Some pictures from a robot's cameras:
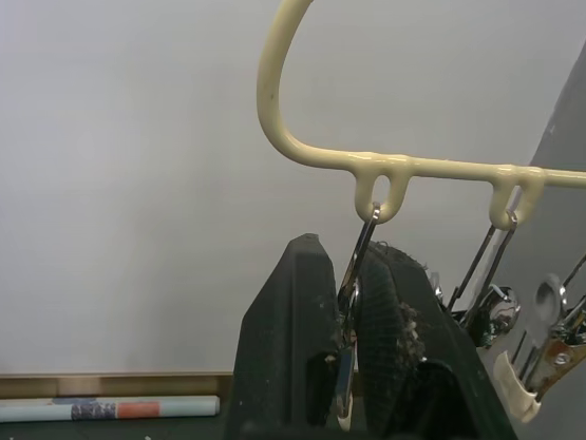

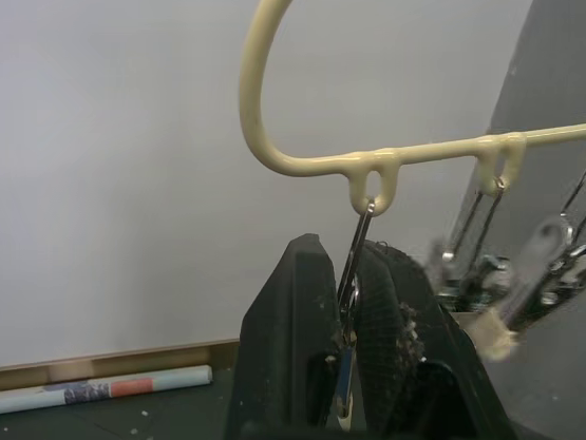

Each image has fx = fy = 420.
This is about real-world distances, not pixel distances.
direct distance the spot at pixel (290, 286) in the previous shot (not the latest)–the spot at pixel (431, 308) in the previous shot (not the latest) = 2.5 cm
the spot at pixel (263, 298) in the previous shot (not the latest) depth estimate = 7.7 cm
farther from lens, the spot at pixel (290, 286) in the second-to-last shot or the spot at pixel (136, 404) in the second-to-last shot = The spot at pixel (136, 404) in the second-to-last shot
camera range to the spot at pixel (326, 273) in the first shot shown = 7.9 cm
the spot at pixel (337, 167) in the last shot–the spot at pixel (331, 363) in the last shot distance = 5.4 cm
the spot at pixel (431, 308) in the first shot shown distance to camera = 7.2 cm
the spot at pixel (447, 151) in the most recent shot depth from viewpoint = 11.9 cm
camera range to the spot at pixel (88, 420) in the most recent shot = 79.0 cm
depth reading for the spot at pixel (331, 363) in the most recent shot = 6.4 cm
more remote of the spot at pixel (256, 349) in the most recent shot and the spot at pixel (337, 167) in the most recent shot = The spot at pixel (337, 167) in the most recent shot
